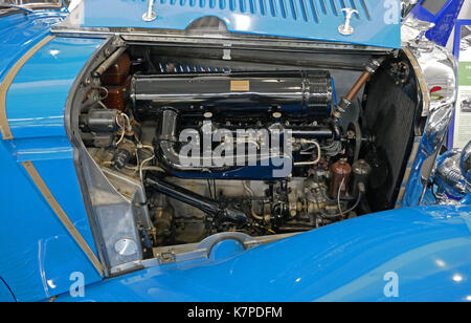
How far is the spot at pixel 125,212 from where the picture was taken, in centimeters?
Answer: It's roughly 138.6 cm from the lens.
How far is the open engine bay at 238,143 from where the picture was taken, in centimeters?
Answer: It's roughly 146.0 cm from the lens.
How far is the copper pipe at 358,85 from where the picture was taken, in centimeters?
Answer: It's roughly 154.5 cm from the lens.
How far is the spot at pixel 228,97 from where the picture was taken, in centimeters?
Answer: It's roughly 147.2 cm from the lens.
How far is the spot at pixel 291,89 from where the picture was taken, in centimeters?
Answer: It's roughly 147.0 cm from the lens.
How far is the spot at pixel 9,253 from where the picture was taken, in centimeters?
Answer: It's roughly 134.3 cm from the lens.
